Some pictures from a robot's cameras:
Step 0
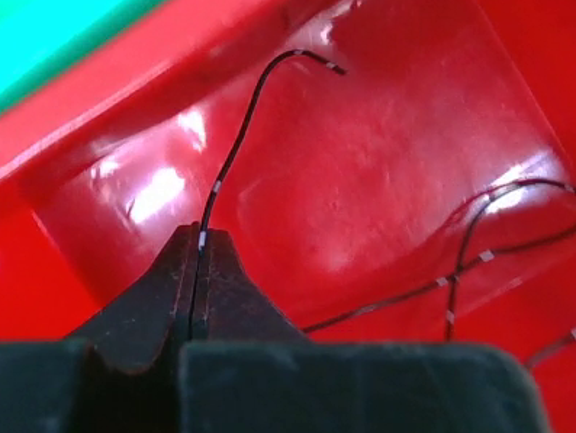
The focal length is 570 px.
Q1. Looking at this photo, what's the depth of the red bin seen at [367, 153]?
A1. Approximately 6.5 in

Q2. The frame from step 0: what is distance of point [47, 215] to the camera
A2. Approximately 6.5 in

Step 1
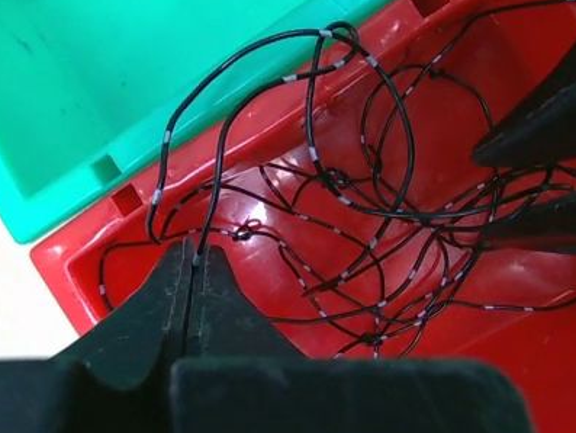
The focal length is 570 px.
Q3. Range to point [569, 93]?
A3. Approximately 4.8 in

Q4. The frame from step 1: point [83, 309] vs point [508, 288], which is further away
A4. Point [508, 288]

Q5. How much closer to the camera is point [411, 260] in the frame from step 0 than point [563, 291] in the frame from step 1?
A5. 1.4 in

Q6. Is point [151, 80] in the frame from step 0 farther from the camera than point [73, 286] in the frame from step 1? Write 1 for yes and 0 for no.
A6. 0

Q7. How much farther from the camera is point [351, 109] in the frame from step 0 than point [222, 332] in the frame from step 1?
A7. 3.2 in

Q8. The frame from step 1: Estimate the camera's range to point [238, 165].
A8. Approximately 5.8 in

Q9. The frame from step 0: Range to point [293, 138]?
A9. Approximately 6.4 in

